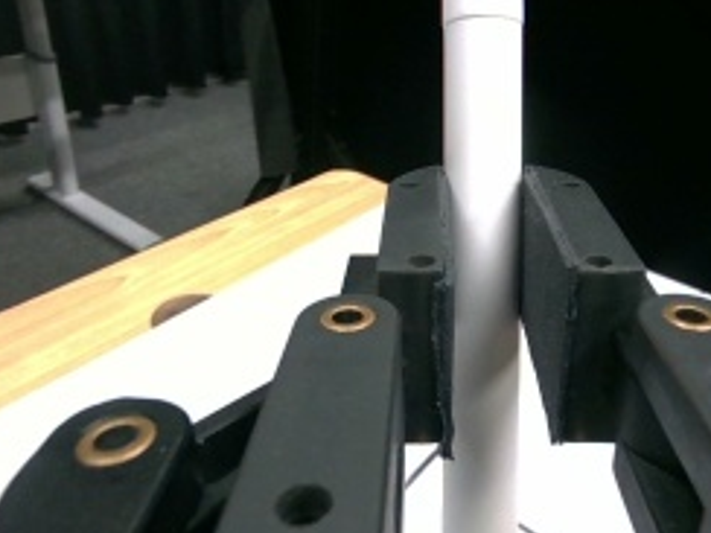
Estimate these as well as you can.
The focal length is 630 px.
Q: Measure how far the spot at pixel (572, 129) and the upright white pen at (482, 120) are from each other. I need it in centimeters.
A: roughly 70.5 centimeters
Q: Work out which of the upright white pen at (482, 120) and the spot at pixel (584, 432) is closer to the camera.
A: The nearer one is the spot at pixel (584, 432).
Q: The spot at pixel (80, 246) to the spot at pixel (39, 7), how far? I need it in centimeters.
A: About 53.8 centimeters.
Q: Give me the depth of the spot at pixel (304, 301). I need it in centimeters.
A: Roughly 41.6 centimeters.
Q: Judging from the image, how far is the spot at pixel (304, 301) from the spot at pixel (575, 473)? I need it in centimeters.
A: They're about 19.6 centimeters apart.
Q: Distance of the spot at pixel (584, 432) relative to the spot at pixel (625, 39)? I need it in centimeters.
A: roughly 69.1 centimeters
